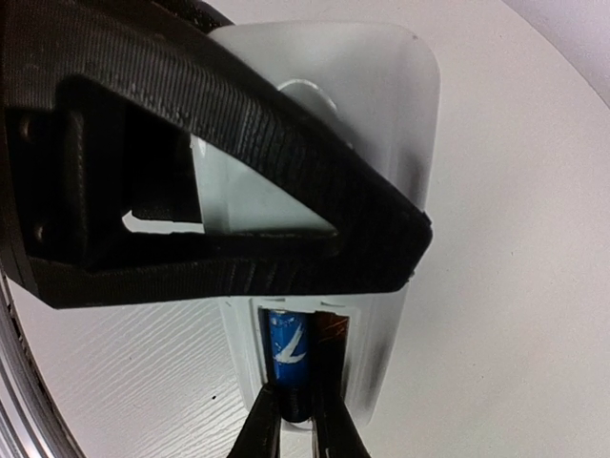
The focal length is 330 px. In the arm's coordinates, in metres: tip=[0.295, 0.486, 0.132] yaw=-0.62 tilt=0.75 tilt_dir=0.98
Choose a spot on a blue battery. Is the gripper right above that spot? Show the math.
Blue battery: at (289, 329)
Spot straight below the gripper: (296, 396)
Gap right in the image ≈ 0.000 m
Gap up in the image ≈ 0.022 m
Image right, in the arm's axes = (cos(yaw), sin(yaw)) = (cos(-0.62), sin(-0.62)) = (0.814, -0.581)
Image up, in the arm's axes = (-sin(yaw), cos(yaw)) = (0.581, 0.814)
Move = gap right · image right + gap up · image up = 0.000 · (0.814, -0.581) + 0.022 · (0.581, 0.814) = (0.013, 0.018) m
Target = tip + move = (0.295, 0.486) + (0.013, 0.018) = (0.308, 0.504) m
Distance to move = √(0.013² + 0.018²) = 0.022 m
Lined up (within 0.02 m)? 0.022 ≥ 0.02, so no
